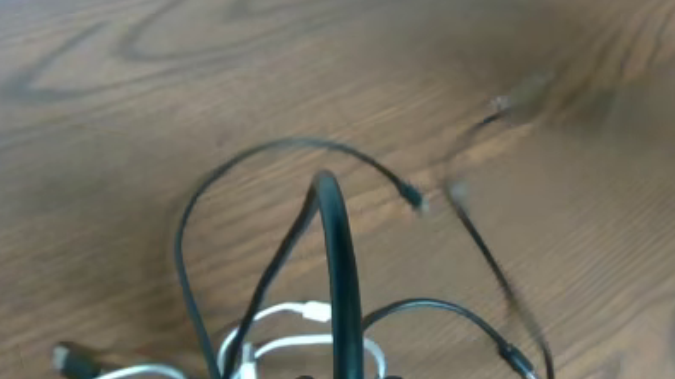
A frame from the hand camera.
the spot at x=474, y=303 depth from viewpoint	41 centimetres
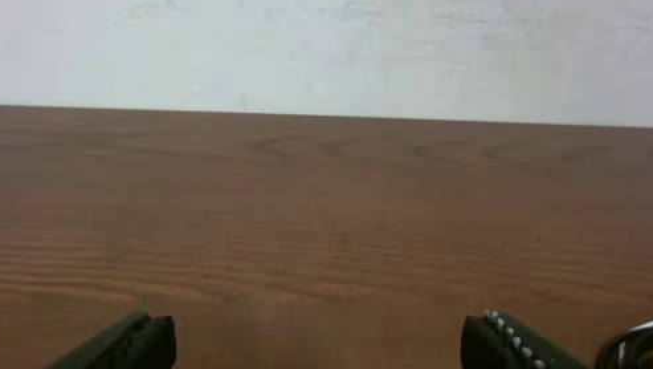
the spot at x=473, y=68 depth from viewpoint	60 centimetres
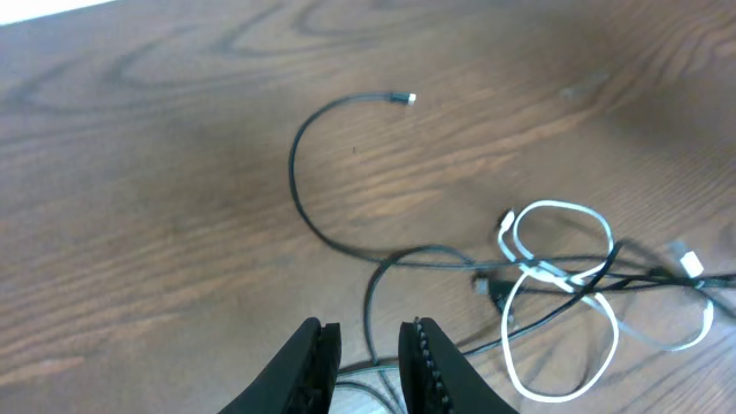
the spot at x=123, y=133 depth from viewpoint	36 centimetres
